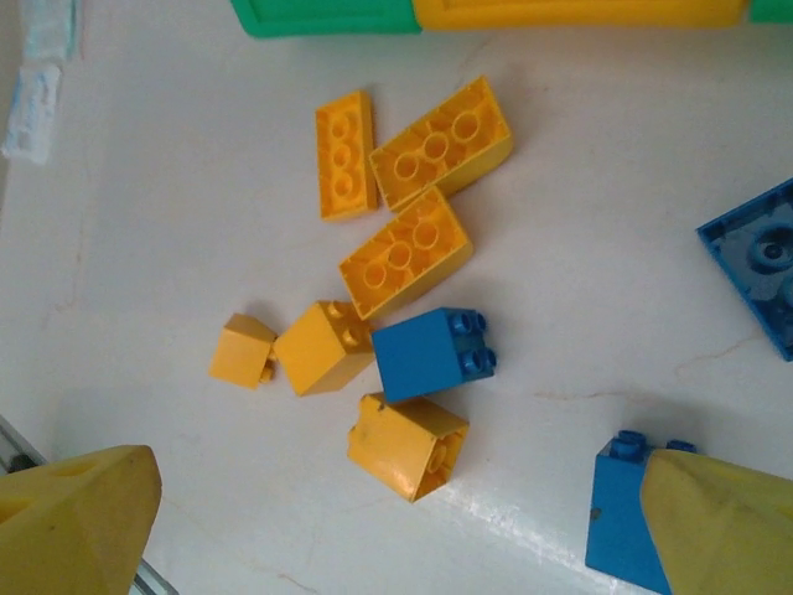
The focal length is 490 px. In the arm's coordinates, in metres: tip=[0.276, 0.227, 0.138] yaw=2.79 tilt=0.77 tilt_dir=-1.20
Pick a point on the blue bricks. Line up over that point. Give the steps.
Blue bricks: at (434, 355)
Going straight down, the gripper lands at: (564, 402)
Error right in the picture ≈ -0.044 m
Error up in the picture ≈ 0.019 m
Picture right, in the arm's axes = (cos(yaw), sin(yaw)) = (cos(2.79), sin(2.79)) = (-0.939, 0.344)
Picture up, in the arm's axes = (-sin(yaw), cos(yaw)) = (-0.344, -0.939)
Move = error right * picture right + error up * picture up = -0.044 * (-0.939, 0.344) + 0.019 * (-0.344, -0.939) = (0.035, -0.033) m
Goal = tip + move = (0.276, 0.227) + (0.035, -0.033) = (0.311, 0.194) m
Distance to move = sqrt(0.035^2 + (-0.033)^2) = 0.048 m
Lined up before the move (within 0.02 m)? 0.048 >= 0.02, so no
